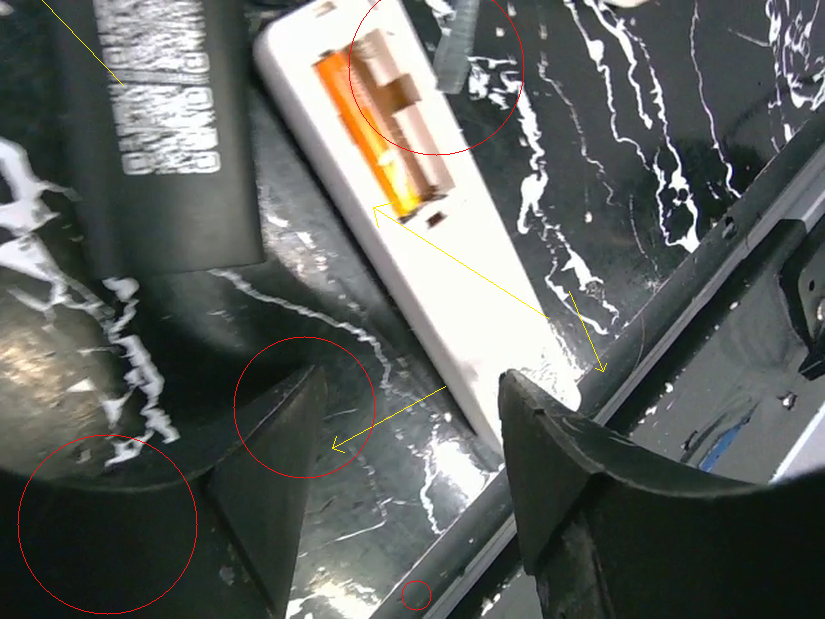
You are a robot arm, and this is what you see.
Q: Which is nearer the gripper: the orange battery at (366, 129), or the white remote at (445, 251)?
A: white remote
